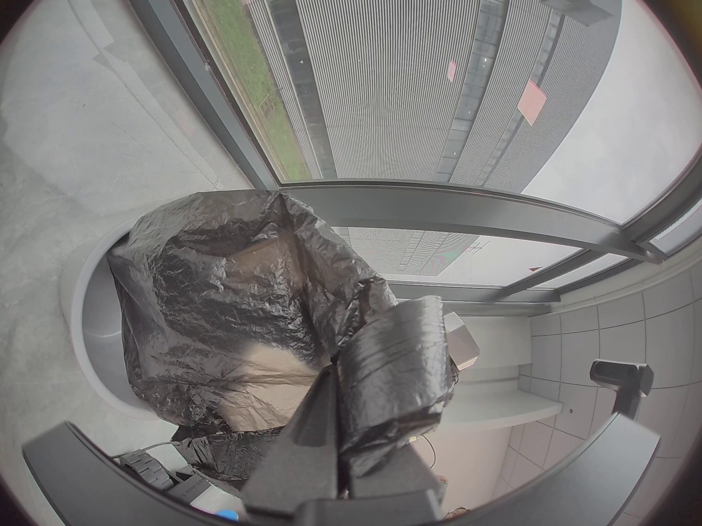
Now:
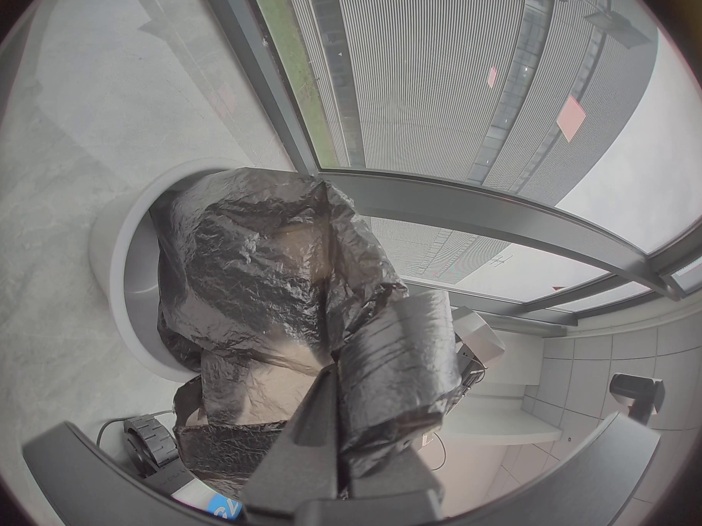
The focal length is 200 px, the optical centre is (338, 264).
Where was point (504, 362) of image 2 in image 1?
[494, 347]
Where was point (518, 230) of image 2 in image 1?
[488, 222]
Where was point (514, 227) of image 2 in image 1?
[484, 220]
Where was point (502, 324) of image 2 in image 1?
[486, 310]
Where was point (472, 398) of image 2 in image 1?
[465, 386]
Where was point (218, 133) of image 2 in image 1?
[168, 167]
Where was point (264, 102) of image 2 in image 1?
[213, 127]
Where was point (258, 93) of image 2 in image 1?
[206, 119]
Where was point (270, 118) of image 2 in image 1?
[221, 141]
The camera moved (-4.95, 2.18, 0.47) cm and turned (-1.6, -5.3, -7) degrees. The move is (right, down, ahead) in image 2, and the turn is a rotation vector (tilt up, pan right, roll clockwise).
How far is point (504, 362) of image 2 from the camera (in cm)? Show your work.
Same point in image 1: (494, 347)
Lens distortion: too large to triangulate
Estimated depth ≈ 194.5 cm
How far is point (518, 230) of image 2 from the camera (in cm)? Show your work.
Same point in image 1: (488, 222)
Lens distortion: too large to triangulate
Estimated depth ≈ 56.3 cm
